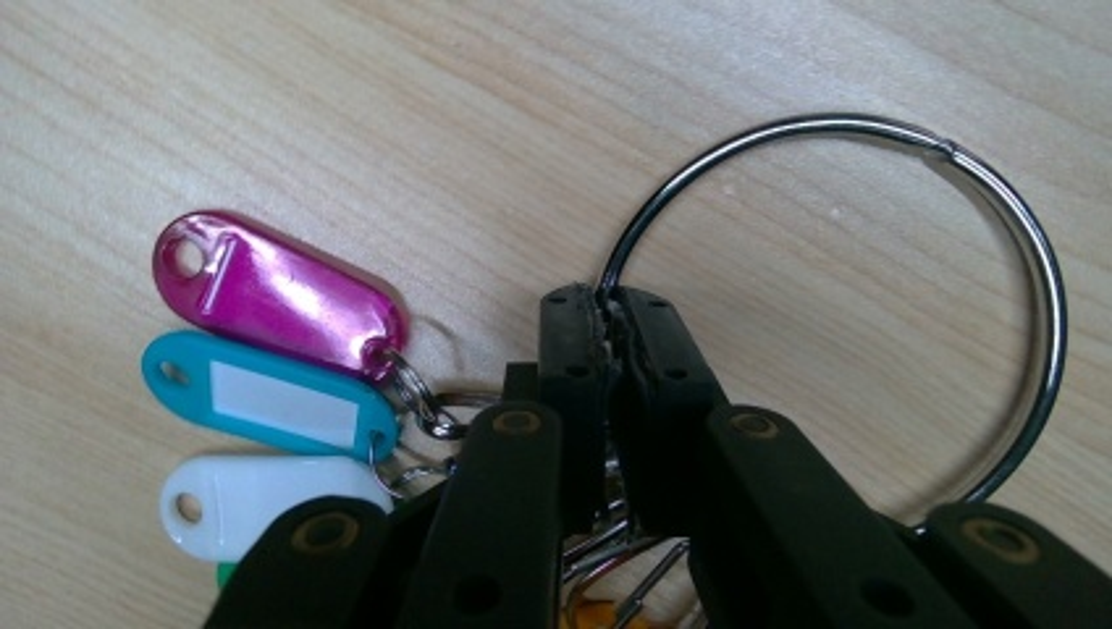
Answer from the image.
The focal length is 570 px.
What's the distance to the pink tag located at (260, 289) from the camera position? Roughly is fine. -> The depth at the pink tag located at (260, 289) is 10 centimeters.
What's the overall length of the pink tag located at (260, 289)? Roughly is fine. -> In real life, the pink tag located at (260, 289) is about 5 centimeters long.
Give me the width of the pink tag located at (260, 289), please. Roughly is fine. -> Measured across, the pink tag located at (260, 289) comes to 2 centimeters.
